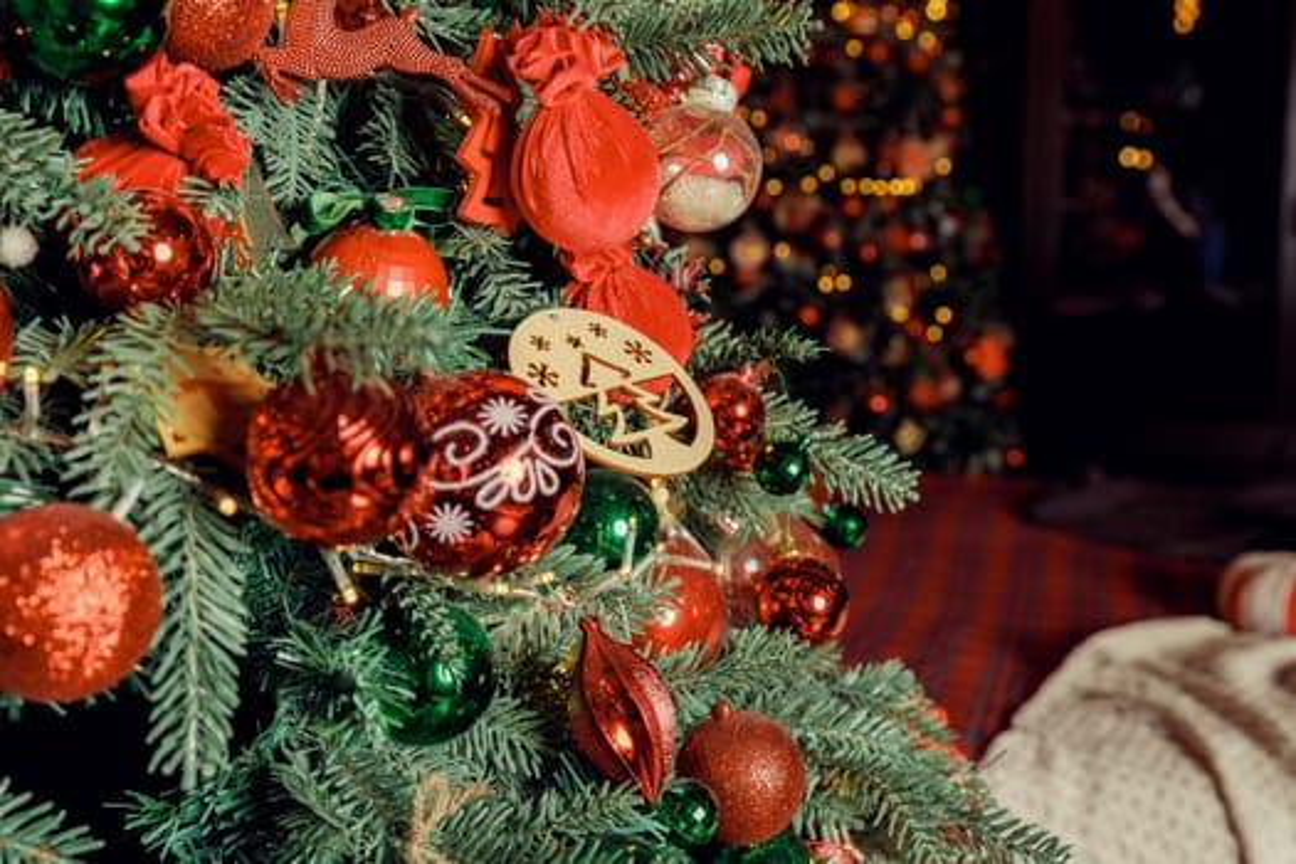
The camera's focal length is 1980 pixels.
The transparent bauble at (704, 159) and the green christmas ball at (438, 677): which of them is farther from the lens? The transparent bauble
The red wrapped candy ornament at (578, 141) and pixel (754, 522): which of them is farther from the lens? Pixel (754, 522)
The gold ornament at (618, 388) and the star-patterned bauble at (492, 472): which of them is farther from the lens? The gold ornament
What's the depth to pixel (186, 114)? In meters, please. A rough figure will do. Around 0.77 m
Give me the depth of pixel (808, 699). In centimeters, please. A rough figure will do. Around 93 cm
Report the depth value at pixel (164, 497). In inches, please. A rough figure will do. Around 28 in
